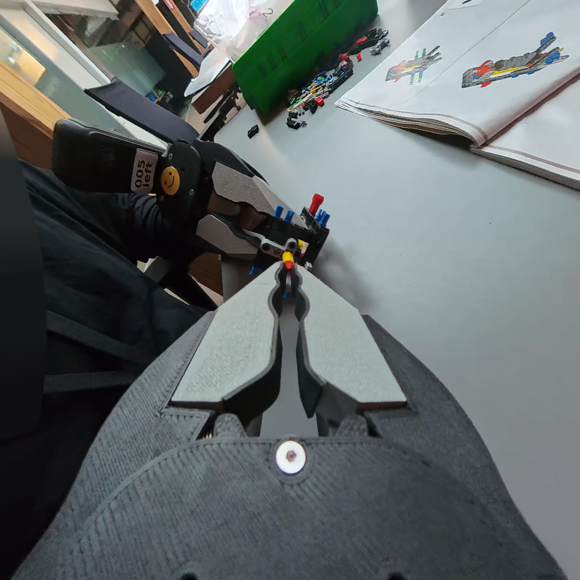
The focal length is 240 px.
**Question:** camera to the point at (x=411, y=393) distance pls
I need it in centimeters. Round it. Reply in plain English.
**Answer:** The camera is separated from the point at (x=411, y=393) by 7 cm.

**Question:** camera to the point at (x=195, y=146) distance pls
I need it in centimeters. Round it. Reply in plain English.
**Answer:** The camera is separated from the point at (x=195, y=146) by 22 cm.

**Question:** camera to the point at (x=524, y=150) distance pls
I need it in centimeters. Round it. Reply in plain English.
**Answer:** The camera is separated from the point at (x=524, y=150) by 17 cm.

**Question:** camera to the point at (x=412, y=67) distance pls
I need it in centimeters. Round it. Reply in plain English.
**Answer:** The camera is separated from the point at (x=412, y=67) by 30 cm.

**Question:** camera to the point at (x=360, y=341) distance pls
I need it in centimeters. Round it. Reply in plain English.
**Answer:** The camera is separated from the point at (x=360, y=341) by 8 cm.

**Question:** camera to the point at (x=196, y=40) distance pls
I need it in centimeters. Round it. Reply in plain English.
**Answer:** The camera is separated from the point at (x=196, y=40) by 391 cm.

